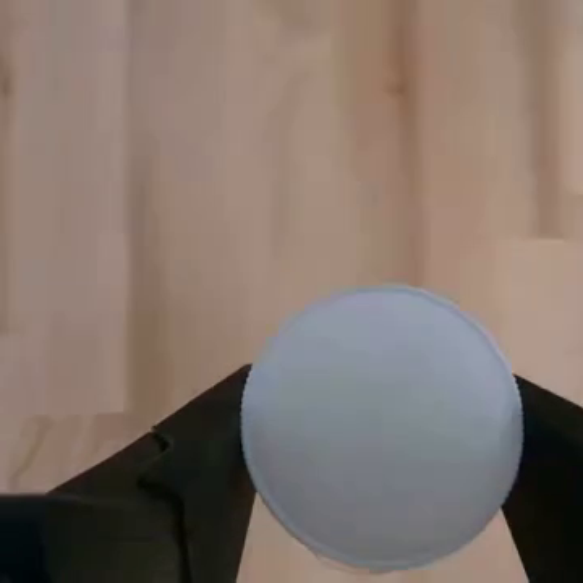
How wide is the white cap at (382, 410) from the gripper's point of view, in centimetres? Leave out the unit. 4.3
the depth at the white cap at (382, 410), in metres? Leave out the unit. 0.080
